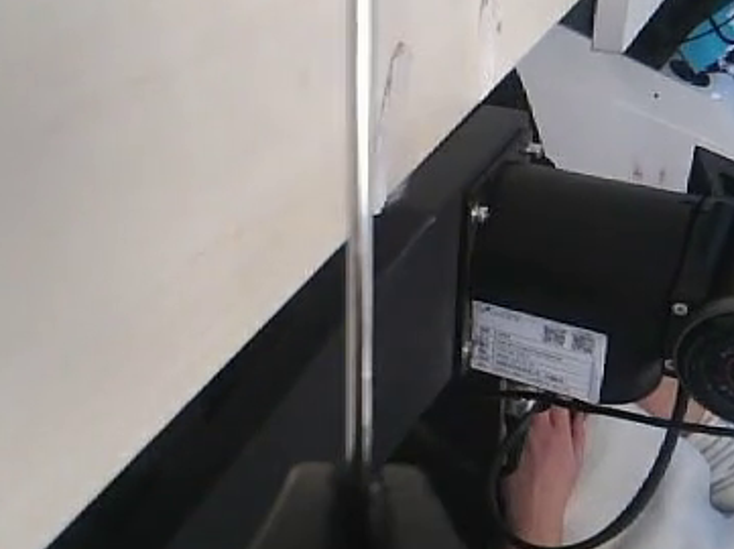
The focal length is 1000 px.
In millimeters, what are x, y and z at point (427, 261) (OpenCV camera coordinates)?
(24, -5, 397)

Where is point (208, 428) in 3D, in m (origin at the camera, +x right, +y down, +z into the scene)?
(-0.048, 0.047, 0.303)

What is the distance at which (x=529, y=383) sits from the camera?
448 mm

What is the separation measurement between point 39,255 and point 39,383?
0.099ft

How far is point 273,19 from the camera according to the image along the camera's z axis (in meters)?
0.29

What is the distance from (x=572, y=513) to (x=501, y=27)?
74.7 centimetres

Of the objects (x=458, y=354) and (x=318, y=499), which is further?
(x=458, y=354)

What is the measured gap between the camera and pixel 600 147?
5.085ft

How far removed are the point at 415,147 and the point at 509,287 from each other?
0.234 ft

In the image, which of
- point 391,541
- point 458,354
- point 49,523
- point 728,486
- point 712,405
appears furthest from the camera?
point 728,486

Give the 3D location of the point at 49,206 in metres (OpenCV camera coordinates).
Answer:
(-0.069, -0.015, 0.216)

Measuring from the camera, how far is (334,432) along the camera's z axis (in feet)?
1.28

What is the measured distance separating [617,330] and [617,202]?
0.174 feet

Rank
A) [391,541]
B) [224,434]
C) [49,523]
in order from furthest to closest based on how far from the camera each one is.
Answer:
1. [224,434]
2. [49,523]
3. [391,541]

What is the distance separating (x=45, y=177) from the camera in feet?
0.70

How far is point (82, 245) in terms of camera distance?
229 mm

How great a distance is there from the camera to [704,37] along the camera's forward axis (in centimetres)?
142.9

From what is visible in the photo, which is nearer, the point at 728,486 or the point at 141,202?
the point at 141,202

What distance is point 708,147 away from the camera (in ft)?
4.98

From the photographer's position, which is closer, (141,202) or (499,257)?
(141,202)

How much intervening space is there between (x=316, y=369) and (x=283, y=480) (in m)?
0.04

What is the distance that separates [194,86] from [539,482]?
0.85 meters

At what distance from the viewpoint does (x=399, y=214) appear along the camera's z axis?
38.8cm
